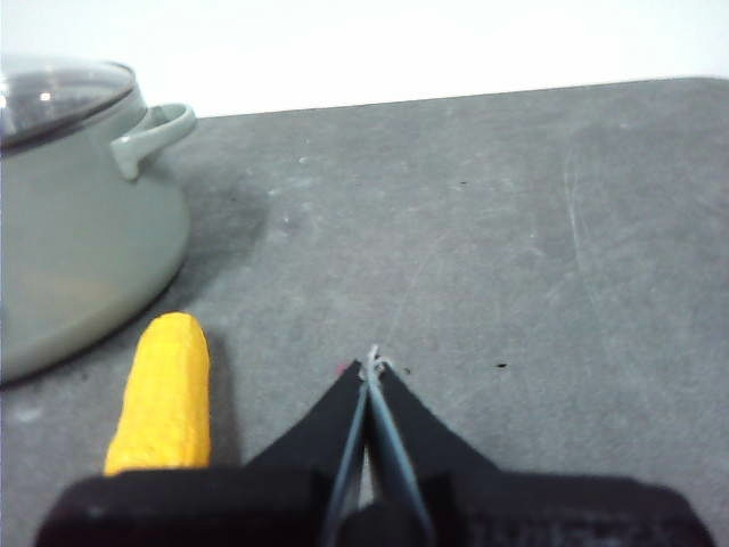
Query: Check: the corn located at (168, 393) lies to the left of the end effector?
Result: yes
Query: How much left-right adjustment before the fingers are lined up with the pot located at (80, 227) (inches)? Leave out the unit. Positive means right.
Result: -6.4
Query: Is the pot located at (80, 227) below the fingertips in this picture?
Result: no
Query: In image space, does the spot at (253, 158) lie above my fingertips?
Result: yes
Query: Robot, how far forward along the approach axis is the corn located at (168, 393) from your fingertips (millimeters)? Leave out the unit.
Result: 93
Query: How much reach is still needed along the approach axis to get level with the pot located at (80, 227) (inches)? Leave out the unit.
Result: 6.4
